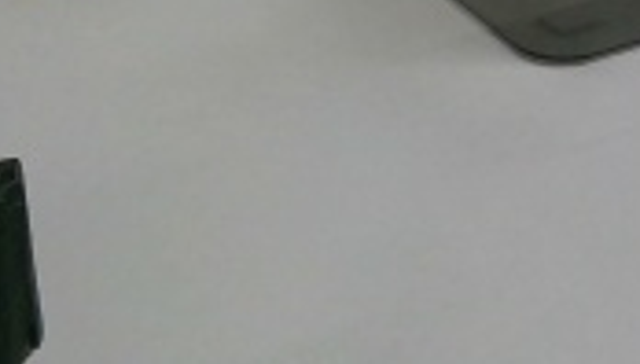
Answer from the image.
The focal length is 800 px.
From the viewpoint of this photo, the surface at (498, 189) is 0.24 meters away.
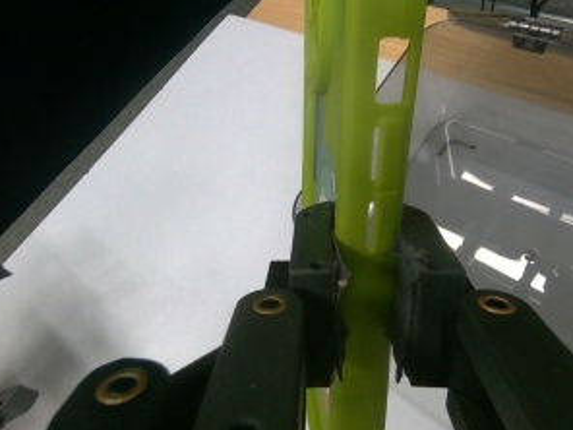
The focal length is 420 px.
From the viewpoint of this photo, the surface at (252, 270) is 0.35 meters away.
